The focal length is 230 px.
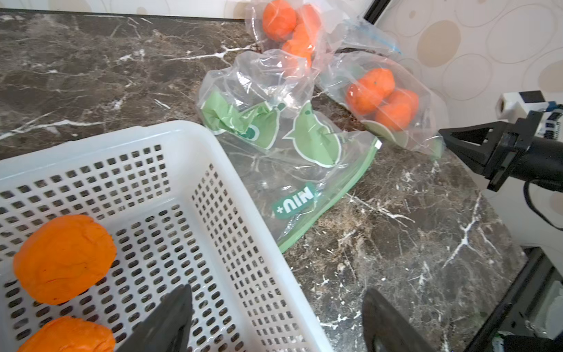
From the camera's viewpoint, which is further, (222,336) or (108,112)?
(108,112)

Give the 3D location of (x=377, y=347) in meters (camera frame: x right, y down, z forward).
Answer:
(0.034, 0.057, 0.085)

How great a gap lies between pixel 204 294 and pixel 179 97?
283mm

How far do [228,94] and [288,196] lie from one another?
0.165 metres

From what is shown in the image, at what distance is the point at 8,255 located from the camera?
8.06 inches

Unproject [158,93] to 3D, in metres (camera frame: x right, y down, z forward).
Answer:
(-0.198, -0.125, 0.362)

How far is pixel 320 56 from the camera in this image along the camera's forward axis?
1.513ft

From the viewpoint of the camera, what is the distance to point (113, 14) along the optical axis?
0.404 m

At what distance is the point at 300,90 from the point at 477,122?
1.699ft

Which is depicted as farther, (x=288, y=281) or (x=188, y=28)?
(x=188, y=28)

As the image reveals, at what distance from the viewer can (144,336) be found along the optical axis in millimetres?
69

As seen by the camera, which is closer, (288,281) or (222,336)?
(288,281)

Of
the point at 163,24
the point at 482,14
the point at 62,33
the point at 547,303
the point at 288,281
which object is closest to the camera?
the point at 288,281

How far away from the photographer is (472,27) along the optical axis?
1.854 ft

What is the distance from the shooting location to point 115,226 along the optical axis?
0.264 meters

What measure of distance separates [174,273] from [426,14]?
820 millimetres

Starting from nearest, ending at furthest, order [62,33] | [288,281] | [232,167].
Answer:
[288,281] < [232,167] < [62,33]

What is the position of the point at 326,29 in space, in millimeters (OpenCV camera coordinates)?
(94, -291, 485)

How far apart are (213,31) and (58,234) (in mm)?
430

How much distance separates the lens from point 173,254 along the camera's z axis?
274 mm

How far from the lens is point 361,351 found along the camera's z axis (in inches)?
12.50

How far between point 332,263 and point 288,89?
0.266 m

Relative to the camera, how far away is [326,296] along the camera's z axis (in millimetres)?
330
